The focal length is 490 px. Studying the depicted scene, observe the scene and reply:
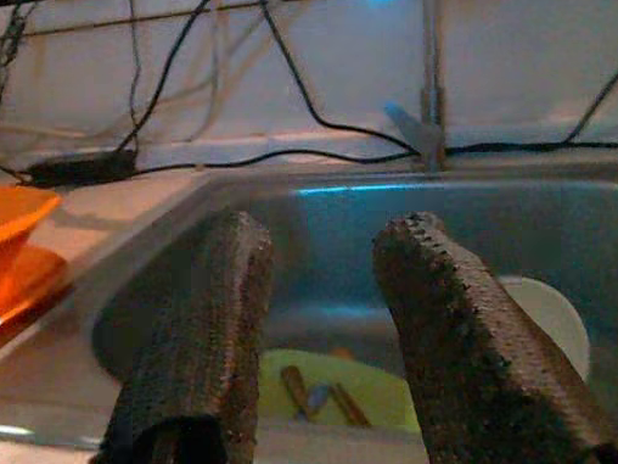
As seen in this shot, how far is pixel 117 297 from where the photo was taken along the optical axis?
35.1 centimetres

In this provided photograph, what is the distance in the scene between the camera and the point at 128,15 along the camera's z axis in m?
0.58

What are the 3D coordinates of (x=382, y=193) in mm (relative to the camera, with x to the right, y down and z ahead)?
(79, -42, 530)

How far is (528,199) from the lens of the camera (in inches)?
19.42

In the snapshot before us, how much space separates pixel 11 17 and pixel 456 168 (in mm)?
601

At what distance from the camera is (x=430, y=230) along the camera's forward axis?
0.300ft

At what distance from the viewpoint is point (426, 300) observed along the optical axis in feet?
0.27

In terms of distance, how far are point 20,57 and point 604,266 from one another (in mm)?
764

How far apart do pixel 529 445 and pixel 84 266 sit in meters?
0.39

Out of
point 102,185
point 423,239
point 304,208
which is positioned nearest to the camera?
point 423,239

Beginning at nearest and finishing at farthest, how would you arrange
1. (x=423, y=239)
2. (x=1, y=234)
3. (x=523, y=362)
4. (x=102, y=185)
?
(x=523, y=362)
(x=423, y=239)
(x=1, y=234)
(x=102, y=185)

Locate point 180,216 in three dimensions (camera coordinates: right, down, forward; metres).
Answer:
(-0.131, -0.016, 0.488)

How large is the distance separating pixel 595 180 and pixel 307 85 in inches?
12.77

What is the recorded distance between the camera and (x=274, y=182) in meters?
0.56

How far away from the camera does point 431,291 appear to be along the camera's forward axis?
0.08 meters

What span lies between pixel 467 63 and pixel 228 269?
0.54 m

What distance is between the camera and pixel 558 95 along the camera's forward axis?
0.54m

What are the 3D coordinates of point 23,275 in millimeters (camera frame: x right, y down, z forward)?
(-208, 32, 346)

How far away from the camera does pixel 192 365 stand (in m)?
0.06

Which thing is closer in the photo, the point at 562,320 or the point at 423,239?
the point at 423,239

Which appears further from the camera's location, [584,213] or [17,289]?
[584,213]

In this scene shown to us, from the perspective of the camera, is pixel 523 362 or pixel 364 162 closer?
pixel 523 362

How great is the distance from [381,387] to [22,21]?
62.9 cm
